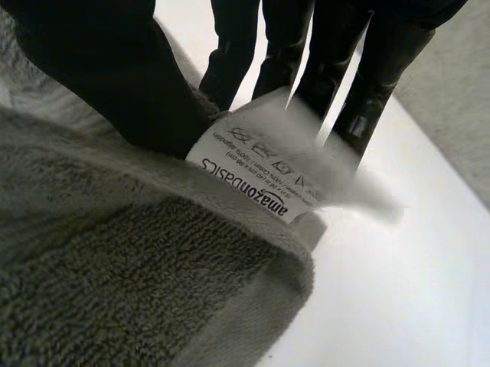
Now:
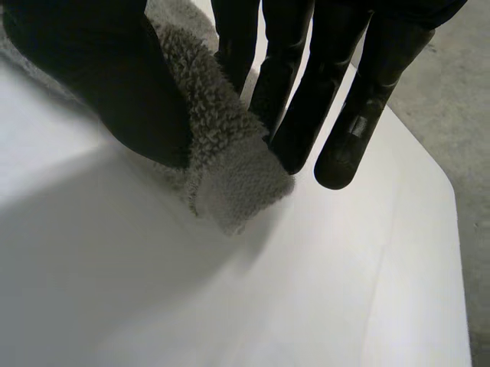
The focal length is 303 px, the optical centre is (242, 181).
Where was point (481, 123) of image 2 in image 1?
out of view
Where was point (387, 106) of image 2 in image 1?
[449, 165]
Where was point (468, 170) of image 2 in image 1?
out of view
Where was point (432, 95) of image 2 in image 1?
out of view
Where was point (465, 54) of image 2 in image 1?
out of view
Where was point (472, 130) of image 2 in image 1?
out of view
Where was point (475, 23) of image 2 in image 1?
out of view
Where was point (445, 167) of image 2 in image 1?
out of view
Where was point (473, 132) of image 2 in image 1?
out of view
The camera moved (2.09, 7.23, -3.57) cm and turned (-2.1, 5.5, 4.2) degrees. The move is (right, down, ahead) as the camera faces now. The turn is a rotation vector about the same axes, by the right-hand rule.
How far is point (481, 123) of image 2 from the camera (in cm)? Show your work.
Match in image 1: out of view, so can't triangulate
Depth by eye ≈ 51.8 cm
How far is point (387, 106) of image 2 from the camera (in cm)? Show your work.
Match in image 1: (449, 165)
Lens distortion: small
Without the rotation = (449, 165) rotated by (2.1, -5.5, -4.2) degrees = (407, 142)
Parallax in y = 142 − 106 = 36 px
Pixels from centre = 142 − 181 = -39 px
Depth = (focal length × move down − pixels from centre × move ahead) ÷ parallax = (303 × 7.23 − (-39) × (-3.57)) ÷ 36 = (2190.69 − 139.23) ÷ 36 = 2051.46 ÷ 36 = 57.0 cm
